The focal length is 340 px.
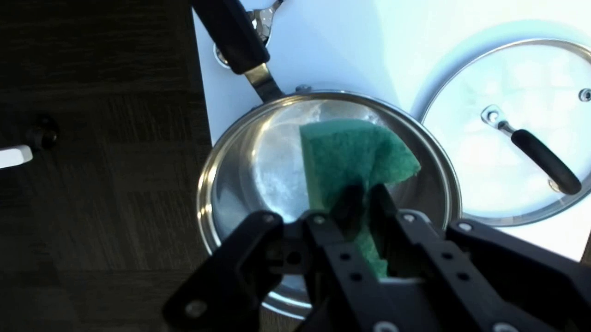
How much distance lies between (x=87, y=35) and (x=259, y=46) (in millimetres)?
942

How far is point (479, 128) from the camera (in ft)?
0.959

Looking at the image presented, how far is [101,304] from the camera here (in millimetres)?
1248

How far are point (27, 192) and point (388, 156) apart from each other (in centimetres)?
130.5

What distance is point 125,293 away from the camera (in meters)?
1.218

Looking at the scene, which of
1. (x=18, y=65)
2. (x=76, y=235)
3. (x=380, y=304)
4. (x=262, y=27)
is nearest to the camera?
(x=380, y=304)

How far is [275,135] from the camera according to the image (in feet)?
0.935

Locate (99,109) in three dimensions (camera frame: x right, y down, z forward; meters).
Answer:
(-0.569, -0.166, 0.970)

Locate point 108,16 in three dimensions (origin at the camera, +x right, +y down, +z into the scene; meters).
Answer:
(-0.491, -0.391, 0.879)

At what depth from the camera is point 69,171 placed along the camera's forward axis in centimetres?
105.0

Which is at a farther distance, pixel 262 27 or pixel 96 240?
pixel 96 240

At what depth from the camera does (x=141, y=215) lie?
42.91 inches

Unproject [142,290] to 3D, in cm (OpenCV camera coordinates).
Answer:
(-55.4, 43.9, 120.8)

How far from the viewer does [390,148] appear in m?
0.166

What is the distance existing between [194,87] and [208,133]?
0.438ft

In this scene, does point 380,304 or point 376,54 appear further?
point 376,54

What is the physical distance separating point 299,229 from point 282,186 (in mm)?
187

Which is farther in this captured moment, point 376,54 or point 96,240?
point 96,240

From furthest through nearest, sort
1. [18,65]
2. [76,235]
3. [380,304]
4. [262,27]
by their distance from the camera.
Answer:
1. [76,235]
2. [18,65]
3. [262,27]
4. [380,304]

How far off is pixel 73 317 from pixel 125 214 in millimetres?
551

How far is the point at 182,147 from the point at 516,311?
1000 mm

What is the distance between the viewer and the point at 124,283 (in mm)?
1201

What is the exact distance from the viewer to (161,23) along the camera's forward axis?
0.873 m
